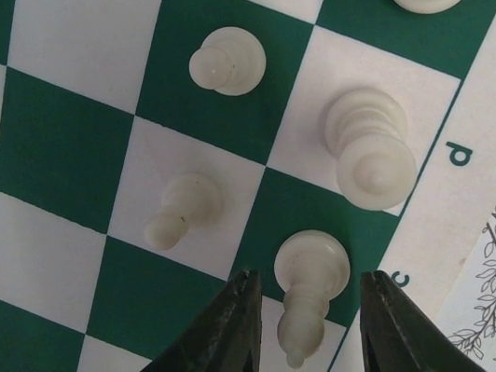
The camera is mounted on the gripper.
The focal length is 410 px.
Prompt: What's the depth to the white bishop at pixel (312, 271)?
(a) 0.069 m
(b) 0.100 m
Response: b

